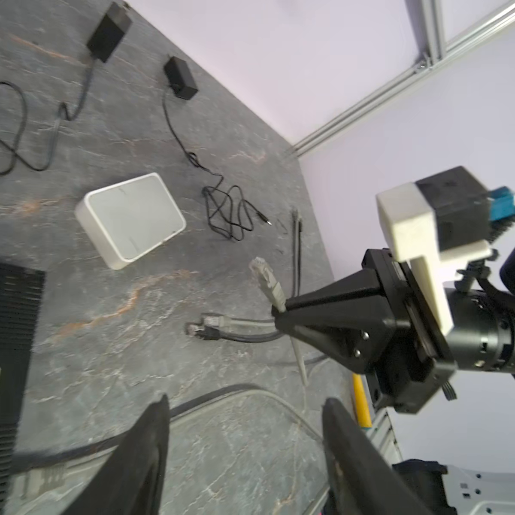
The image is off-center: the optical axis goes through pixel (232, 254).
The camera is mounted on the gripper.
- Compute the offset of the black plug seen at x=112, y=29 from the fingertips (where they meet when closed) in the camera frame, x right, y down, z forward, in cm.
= (-14.5, -29.2, 23.9)
